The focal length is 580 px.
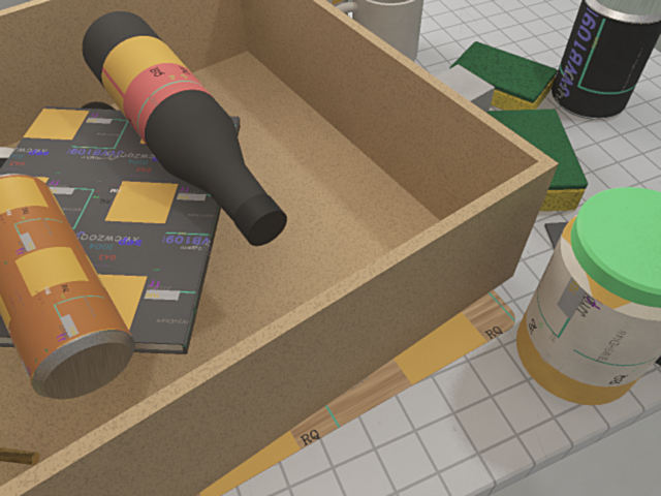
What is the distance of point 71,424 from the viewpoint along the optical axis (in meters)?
0.38

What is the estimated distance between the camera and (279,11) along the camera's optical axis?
0.55 meters

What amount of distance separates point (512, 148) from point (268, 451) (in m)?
0.25

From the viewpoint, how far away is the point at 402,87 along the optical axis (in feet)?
1.46

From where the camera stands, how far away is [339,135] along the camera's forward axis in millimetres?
558

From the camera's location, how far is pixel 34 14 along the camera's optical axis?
49.4 centimetres

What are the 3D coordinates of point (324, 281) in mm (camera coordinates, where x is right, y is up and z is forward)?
(-4, -26, 450)

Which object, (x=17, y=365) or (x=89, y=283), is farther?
(x=17, y=365)

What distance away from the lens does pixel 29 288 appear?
0.30 meters

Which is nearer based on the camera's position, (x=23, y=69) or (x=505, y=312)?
(x=505, y=312)

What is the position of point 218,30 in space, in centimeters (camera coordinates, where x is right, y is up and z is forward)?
(-11.8, 23.0, 61.1)

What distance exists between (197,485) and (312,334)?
0.407 feet

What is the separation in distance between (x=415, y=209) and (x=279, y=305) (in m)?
0.15

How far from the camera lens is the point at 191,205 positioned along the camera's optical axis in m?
0.41

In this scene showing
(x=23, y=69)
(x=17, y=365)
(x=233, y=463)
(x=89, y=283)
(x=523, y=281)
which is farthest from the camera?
(x=23, y=69)

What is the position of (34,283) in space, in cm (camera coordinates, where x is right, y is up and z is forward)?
(-15.3, -1.8, 29.9)

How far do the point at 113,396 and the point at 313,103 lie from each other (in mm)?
334

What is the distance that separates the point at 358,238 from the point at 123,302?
0.20m

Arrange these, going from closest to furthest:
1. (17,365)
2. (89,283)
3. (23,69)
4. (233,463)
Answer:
1. (89,283)
2. (233,463)
3. (17,365)
4. (23,69)

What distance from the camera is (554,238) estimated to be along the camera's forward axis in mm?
475

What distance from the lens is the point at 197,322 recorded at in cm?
42.8

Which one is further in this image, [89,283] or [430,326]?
[430,326]

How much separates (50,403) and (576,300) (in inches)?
13.43
